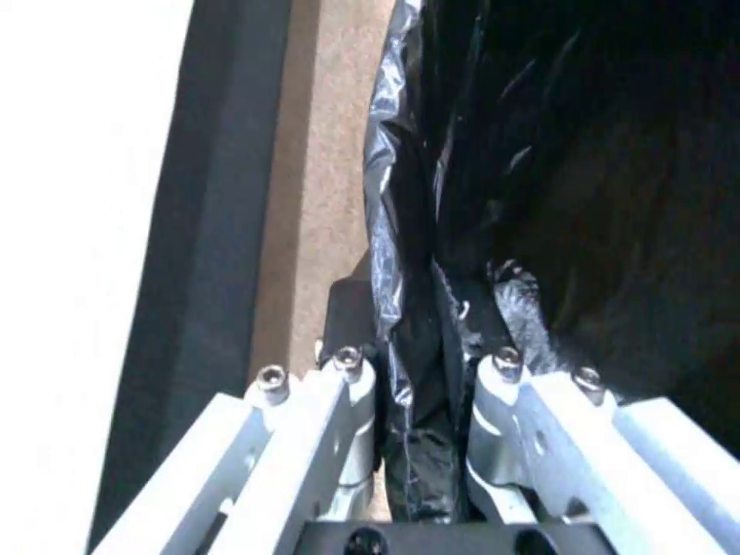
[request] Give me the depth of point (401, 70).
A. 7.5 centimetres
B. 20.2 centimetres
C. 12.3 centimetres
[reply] C
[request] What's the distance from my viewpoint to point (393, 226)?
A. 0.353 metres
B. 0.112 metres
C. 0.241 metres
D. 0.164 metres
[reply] B
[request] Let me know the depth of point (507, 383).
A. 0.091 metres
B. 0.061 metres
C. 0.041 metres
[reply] A
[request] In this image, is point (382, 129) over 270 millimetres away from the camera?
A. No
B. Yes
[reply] A
